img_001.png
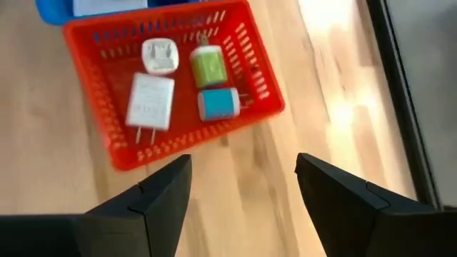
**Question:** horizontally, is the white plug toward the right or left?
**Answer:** left

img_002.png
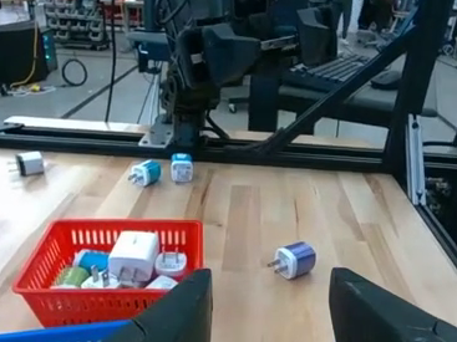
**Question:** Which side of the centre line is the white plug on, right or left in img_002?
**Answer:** left

